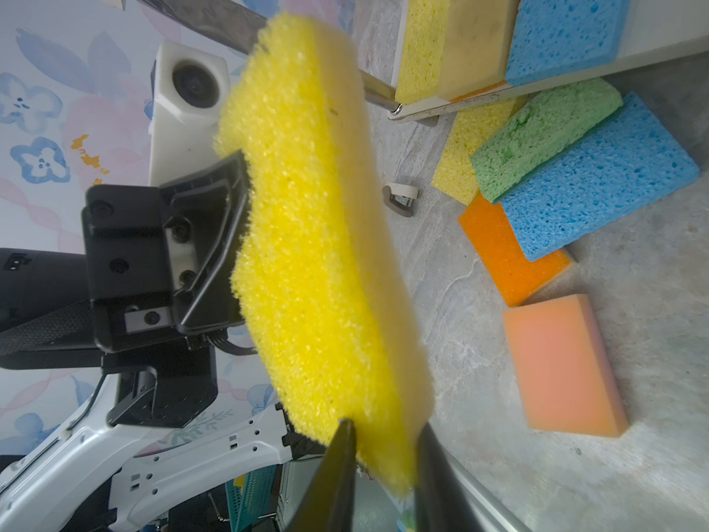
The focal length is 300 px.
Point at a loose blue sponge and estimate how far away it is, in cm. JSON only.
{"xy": [599, 179], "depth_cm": 23.5}
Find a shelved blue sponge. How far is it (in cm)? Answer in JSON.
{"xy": [566, 32], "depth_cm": 20.8}
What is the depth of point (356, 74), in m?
0.084
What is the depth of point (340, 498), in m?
0.063
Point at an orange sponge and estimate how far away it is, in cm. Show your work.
Position in the image: (505, 258)
Edge pixels: (476, 194), (544, 287)
Apparent span = sqrt((544 - 476)^2 + (287 - 194)^2) = 115 px
Real span: about 11.7 cm
Distance = focal length * real span / apparent span = 300 * 11.7 / 115 = 30.5 cm
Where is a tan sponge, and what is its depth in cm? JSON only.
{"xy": [478, 41], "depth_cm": 26.1}
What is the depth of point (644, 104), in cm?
22.3
